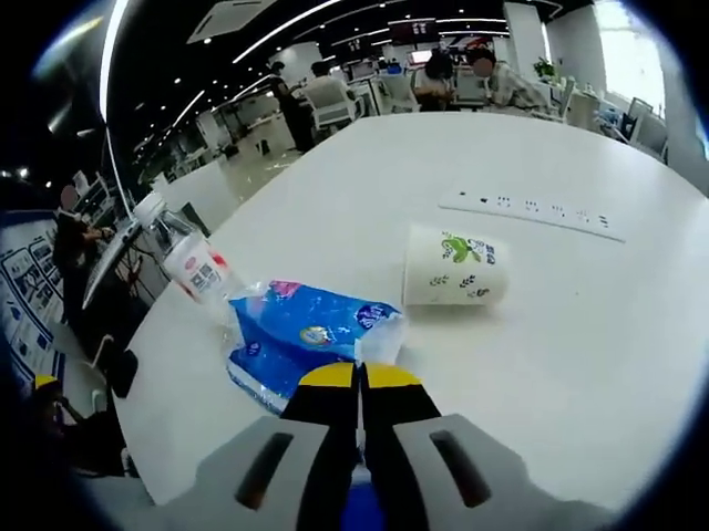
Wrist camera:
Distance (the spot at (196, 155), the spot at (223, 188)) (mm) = 4263
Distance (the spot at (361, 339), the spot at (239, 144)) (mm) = 5670
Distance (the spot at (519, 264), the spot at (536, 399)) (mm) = 137
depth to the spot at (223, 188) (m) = 1.635
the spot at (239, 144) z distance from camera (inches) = 170.3
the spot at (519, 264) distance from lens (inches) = 7.9
